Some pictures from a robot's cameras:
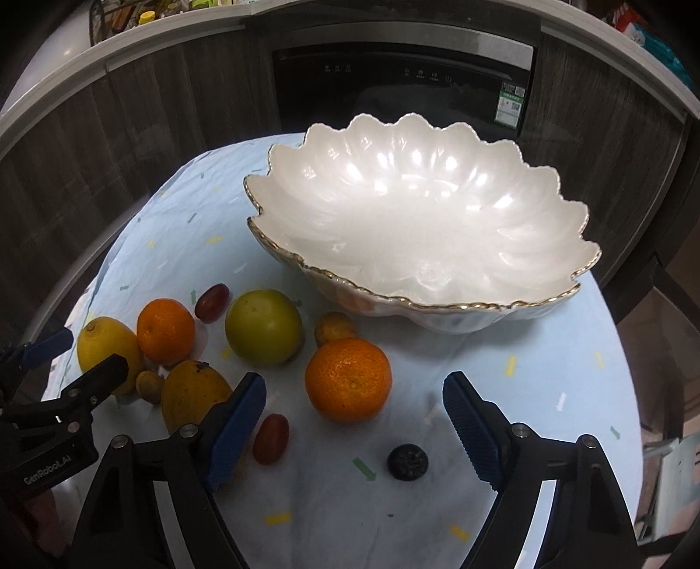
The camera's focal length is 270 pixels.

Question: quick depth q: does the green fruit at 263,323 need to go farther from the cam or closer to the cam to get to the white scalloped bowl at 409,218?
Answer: farther

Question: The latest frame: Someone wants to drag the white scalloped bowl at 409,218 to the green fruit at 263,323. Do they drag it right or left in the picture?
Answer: left

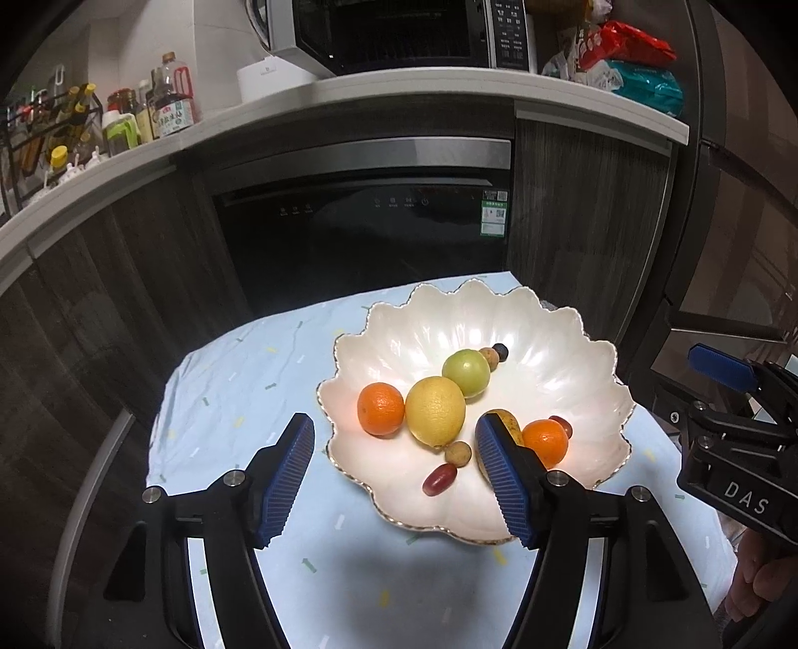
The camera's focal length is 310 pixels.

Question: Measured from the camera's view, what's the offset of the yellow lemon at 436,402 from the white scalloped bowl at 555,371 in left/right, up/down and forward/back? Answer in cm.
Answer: left 14.1, down 1.7, back 5.4

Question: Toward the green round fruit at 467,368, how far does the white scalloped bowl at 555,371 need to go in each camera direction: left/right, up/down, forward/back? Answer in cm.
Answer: left 10.8, up 0.7, back 2.2

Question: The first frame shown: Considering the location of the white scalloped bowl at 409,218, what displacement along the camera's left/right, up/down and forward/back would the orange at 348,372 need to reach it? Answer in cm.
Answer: right 5.4, up 11.0, forward 11.4

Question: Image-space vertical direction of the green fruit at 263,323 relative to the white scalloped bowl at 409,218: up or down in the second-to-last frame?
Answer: down

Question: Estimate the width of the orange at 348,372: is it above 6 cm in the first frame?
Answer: nope

